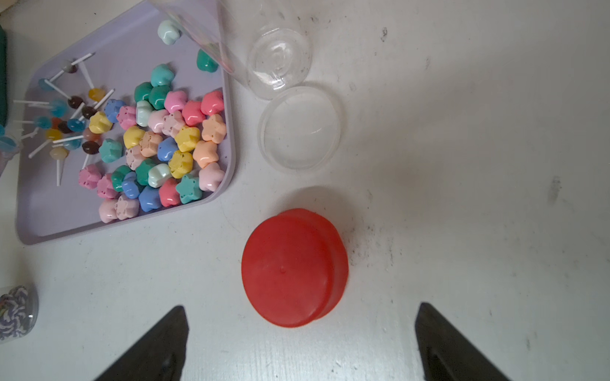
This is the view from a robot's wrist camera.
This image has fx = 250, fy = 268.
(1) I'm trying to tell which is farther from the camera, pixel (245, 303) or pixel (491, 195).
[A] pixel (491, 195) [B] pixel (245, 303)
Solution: B
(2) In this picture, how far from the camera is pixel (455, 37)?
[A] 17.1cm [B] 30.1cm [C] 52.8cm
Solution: A
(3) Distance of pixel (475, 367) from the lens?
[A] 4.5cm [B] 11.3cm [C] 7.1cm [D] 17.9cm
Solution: C
